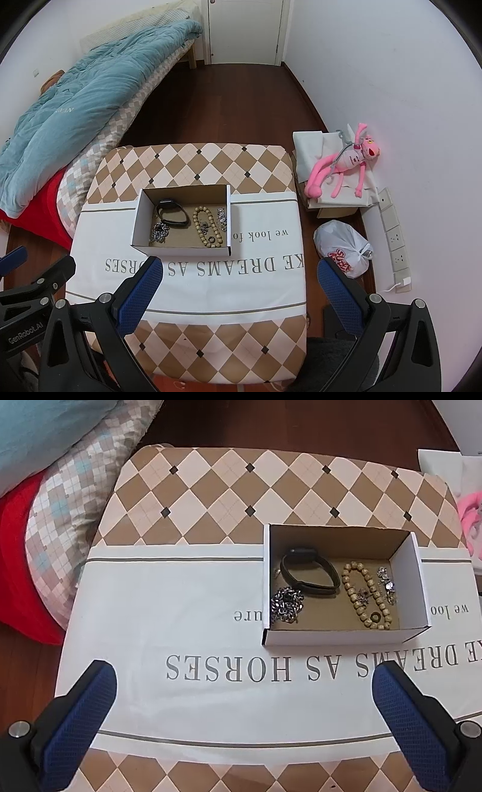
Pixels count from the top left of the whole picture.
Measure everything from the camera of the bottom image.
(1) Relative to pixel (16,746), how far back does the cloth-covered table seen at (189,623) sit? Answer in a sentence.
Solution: Taking pixel (16,746) as the reference, the cloth-covered table seen at (189,623) is farther away by 311 mm.
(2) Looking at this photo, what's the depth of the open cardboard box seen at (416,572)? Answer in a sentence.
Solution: The distance from the camera to the open cardboard box seen at (416,572) is 316 mm.
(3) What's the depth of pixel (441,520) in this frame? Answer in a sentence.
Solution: The distance from the camera to pixel (441,520) is 414 mm.
